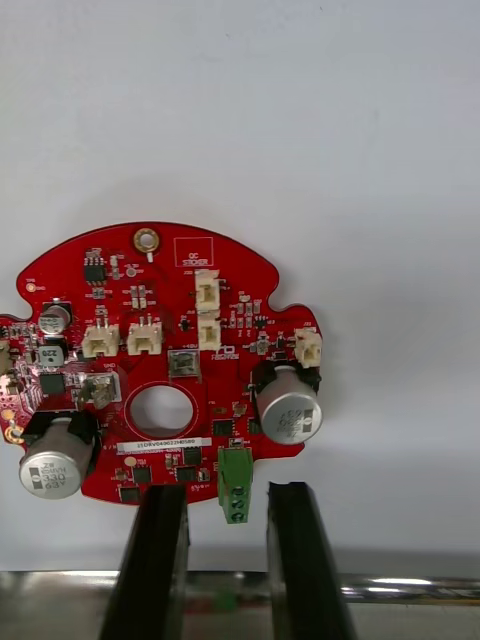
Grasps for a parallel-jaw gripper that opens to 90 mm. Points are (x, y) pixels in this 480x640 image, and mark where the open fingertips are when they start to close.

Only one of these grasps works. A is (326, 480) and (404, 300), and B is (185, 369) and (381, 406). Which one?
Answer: B

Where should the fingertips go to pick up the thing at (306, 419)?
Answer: [[215, 375], [356, 384]]

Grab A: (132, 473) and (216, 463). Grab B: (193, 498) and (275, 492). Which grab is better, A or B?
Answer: B

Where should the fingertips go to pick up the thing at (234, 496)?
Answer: [[181, 478], [284, 480]]

